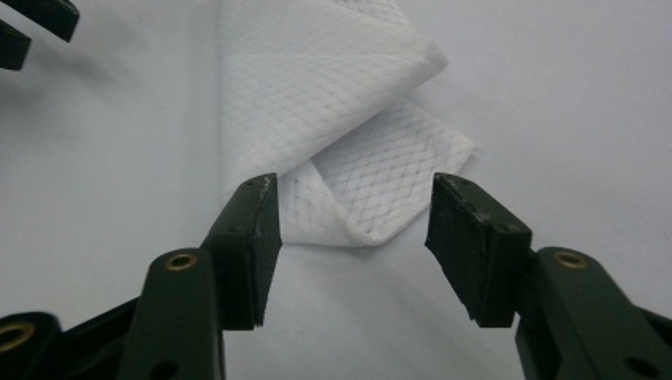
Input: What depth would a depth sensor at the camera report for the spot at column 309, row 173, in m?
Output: 0.161 meters
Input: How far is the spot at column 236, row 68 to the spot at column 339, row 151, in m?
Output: 0.072 meters
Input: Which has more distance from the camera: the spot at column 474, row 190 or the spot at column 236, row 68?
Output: the spot at column 236, row 68
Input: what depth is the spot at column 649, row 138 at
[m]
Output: 0.172 meters
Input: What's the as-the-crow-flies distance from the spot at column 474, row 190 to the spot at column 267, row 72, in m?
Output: 0.128 meters
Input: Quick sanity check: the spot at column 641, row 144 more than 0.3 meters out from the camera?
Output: no
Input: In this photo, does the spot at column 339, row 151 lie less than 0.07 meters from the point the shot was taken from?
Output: no
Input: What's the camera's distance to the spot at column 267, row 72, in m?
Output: 0.176 meters
